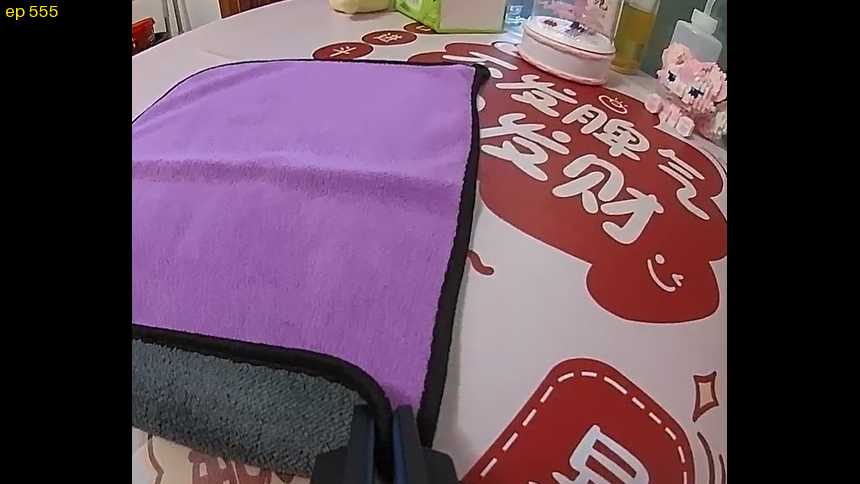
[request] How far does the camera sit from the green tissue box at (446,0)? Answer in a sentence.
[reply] Relative to the camera, the green tissue box at (446,0) sits at a depth of 41.7 cm.
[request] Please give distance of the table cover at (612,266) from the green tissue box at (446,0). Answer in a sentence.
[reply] The segment joining the table cover at (612,266) and the green tissue box at (446,0) has a length of 36.8 cm.
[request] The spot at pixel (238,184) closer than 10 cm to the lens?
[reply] no
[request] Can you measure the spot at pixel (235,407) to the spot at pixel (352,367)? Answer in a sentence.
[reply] The 3D distance between the spot at pixel (235,407) and the spot at pixel (352,367) comes to 4.4 cm.
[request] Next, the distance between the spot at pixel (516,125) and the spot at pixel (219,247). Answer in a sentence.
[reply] The distance separating the spot at pixel (516,125) and the spot at pixel (219,247) is roughly 22.7 cm.
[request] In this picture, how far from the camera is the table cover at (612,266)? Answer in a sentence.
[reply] The table cover at (612,266) appears at a camera distance of 21.0 cm.
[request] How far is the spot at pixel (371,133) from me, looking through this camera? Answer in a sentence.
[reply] The depth at the spot at pixel (371,133) is 26.1 cm.
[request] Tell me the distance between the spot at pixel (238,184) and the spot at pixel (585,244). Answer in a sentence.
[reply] The straight-line distance between the spot at pixel (238,184) and the spot at pixel (585,244) is 20.2 cm.
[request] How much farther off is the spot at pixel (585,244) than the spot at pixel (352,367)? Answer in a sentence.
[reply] The additional distance from the camera to the spot at pixel (585,244), beyond the spot at pixel (352,367), is 9.2 cm.
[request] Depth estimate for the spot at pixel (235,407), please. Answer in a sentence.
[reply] Looking through the camera, the spot at pixel (235,407) is about 11.9 cm away.
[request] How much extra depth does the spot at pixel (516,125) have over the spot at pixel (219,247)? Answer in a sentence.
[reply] Relative to the spot at pixel (219,247), the spot at pixel (516,125) is further back by 11.6 cm.
